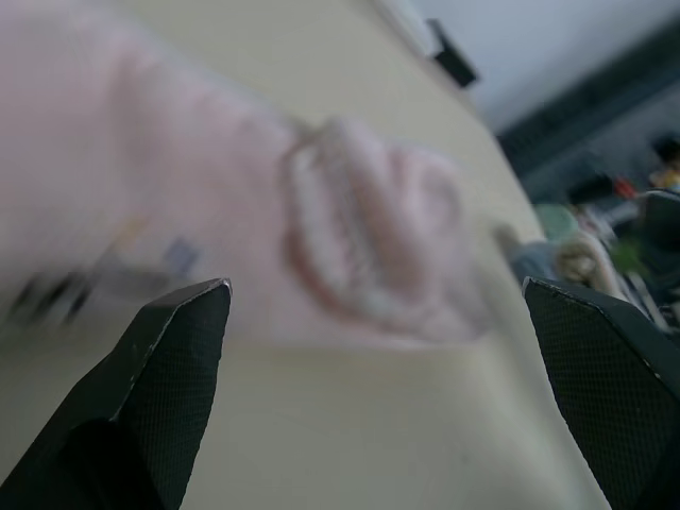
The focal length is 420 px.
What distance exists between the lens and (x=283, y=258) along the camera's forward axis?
6.32 inches

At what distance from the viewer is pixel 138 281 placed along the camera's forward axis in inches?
4.41

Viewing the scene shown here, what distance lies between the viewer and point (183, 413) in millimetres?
73

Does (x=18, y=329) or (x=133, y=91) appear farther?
(x=133, y=91)

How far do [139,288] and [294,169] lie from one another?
91 millimetres

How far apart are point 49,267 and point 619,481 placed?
0.409 ft

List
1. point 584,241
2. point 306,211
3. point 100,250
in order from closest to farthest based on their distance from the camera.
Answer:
point 100,250 → point 306,211 → point 584,241

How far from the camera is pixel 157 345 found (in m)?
0.065

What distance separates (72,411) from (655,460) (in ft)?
0.272

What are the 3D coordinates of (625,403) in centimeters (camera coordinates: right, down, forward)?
(4.5, 2.3, 6.5)

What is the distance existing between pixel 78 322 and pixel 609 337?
0.372ft

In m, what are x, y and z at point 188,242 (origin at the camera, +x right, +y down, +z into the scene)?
(-0.046, -0.004, 0.126)

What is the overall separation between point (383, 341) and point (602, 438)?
0.406ft

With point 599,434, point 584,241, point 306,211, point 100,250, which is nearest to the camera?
point 599,434

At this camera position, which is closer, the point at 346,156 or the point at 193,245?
the point at 193,245

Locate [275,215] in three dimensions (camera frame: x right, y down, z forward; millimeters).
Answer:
(-26, -16, 165)

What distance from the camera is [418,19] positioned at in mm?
643

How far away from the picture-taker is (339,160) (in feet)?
0.658

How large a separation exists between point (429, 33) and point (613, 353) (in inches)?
27.84

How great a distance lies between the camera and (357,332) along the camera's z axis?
0.179 m

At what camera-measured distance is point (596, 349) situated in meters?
0.073

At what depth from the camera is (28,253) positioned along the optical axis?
98mm

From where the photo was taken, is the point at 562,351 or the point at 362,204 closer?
the point at 562,351
